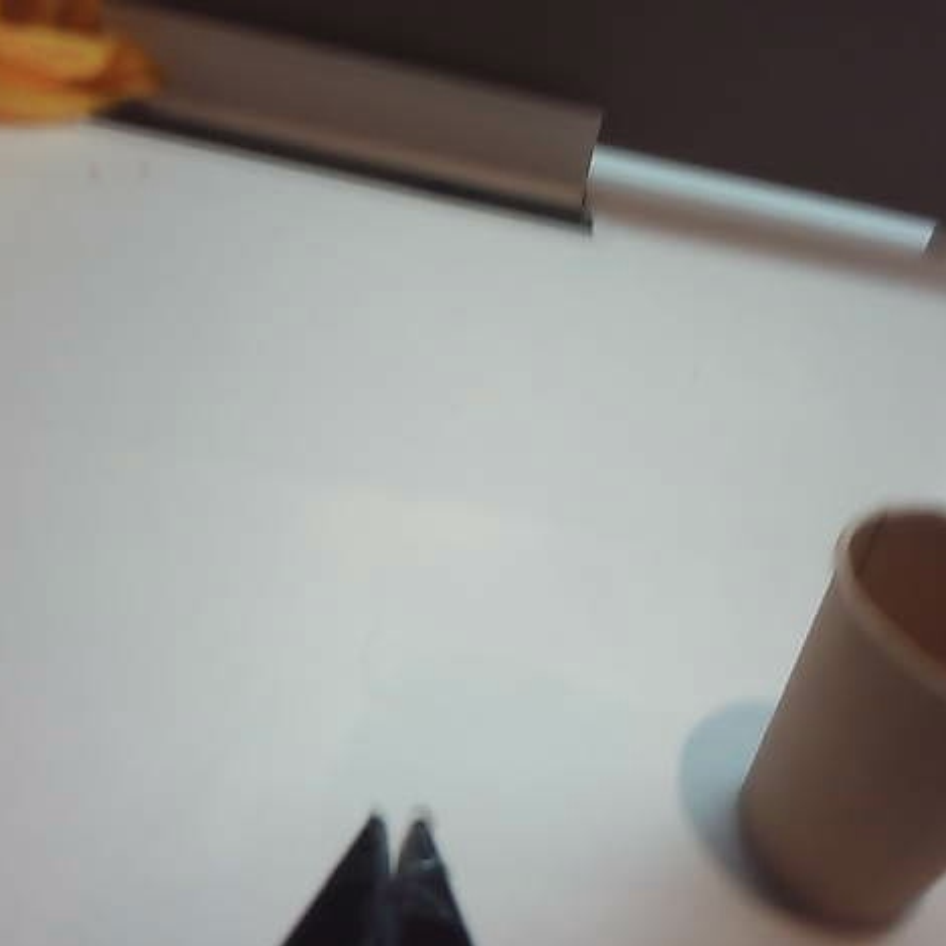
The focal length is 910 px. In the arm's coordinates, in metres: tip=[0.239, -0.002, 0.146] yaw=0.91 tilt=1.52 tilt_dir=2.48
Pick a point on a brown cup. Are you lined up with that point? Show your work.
Brown cup: pixel (920, 716)
Spot straight below the gripper: below the image
Offset right in the image ≈ 0.114 m
Offset up in the image ≈ 0.086 m
Image right, in the arm's axes = (cos(yaw), sin(yaw)) = (cos(0.91), sin(0.91)) = (0.614, 0.790)
Image up, in the arm's axes = (-sin(yaw), cos(yaw)) = (-0.790, 0.614)
Move = offset right × image right + offset up × image up = 0.114 × (0.614, 0.790) + 0.086 × (-0.790, 0.614) = (0.002, 0.143) m
Goal = tip + move = (0.239, -0.002) + (0.002, 0.143) = (0.241, 0.141) m
Length of the move = √(0.002² + 0.143²) = 0.143 m
Lined up (within 0.02 m)? 0.143 ≥ 0.02, so no
